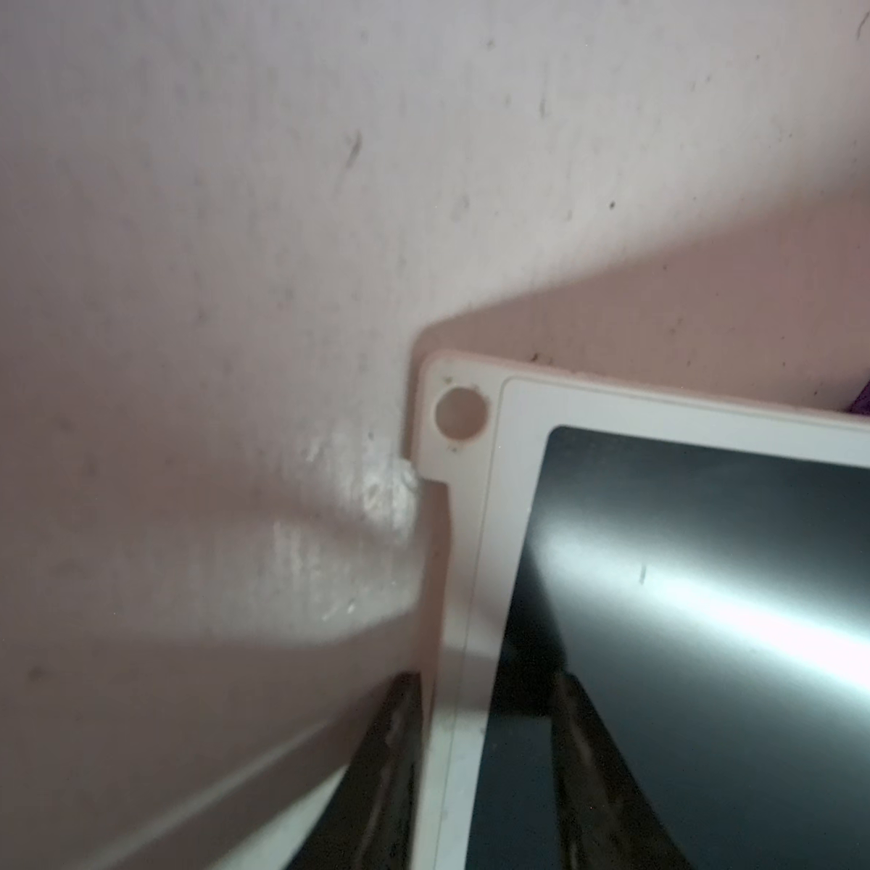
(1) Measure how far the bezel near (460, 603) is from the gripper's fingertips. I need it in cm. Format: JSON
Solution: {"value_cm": 2.6}
